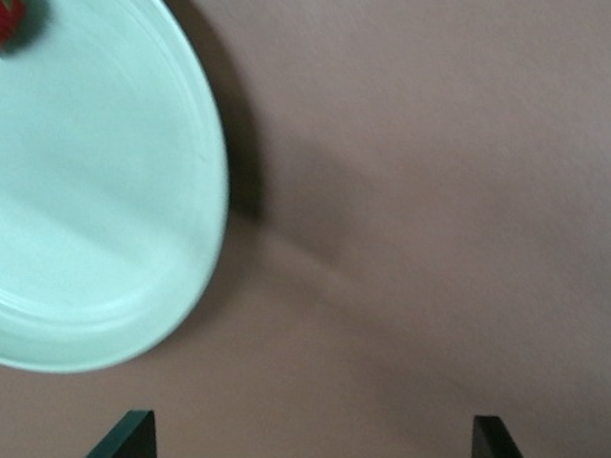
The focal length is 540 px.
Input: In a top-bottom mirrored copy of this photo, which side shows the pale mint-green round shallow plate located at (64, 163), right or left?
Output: left
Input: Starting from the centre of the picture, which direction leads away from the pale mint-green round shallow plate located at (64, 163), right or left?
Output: right
